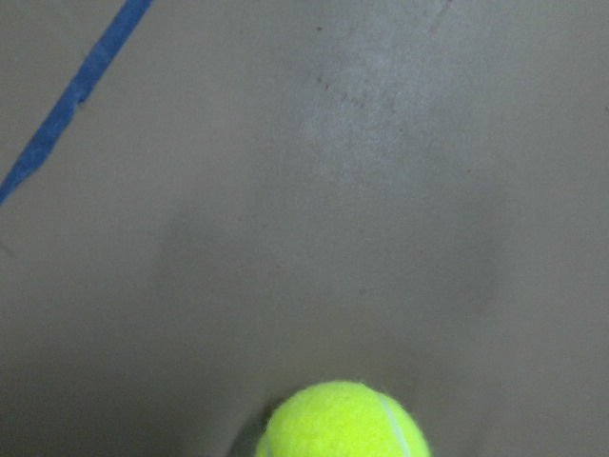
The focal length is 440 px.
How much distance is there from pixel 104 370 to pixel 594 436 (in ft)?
0.786

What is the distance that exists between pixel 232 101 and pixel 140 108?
0.137 ft

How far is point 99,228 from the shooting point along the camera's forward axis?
195mm

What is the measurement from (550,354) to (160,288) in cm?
19.3

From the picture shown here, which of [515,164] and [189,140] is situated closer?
[189,140]

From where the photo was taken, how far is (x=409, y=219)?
215 millimetres

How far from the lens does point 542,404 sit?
21.8 cm

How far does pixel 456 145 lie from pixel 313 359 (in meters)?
0.126

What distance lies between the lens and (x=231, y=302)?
201 millimetres

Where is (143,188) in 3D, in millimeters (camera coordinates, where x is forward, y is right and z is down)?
(199, -73, -18)

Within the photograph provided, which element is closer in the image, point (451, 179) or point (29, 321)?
point (29, 321)

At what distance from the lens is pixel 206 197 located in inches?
7.96

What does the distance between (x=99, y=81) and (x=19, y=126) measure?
40 millimetres

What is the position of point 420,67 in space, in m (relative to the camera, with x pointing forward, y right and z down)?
(0.220, 0.057, -0.080)

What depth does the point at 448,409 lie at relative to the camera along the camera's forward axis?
0.693ft

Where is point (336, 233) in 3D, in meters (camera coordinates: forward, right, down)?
(0.210, 0.015, 0.003)

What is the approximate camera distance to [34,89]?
0.195m

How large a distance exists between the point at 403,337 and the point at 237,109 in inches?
5.28

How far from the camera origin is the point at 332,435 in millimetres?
154

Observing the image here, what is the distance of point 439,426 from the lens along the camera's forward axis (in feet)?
0.689

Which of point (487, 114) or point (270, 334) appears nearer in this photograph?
point (270, 334)
